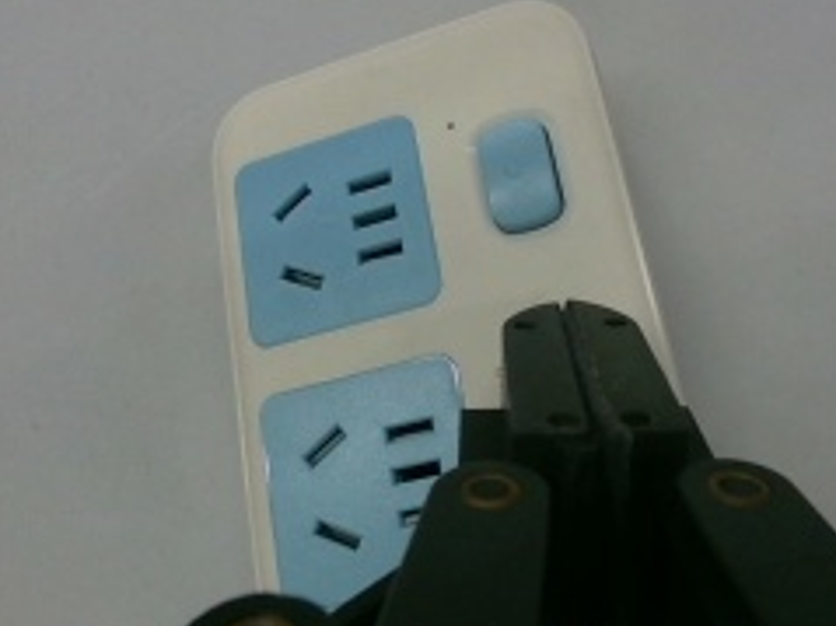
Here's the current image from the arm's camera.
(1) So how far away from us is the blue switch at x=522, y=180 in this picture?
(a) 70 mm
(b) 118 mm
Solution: (b) 118 mm
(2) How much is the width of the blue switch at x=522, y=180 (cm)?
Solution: 1.2 cm
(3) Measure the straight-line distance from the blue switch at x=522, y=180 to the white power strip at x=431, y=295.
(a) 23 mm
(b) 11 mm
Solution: (a) 23 mm
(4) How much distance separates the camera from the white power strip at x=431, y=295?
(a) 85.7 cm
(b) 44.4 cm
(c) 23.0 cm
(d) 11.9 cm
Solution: (d) 11.9 cm
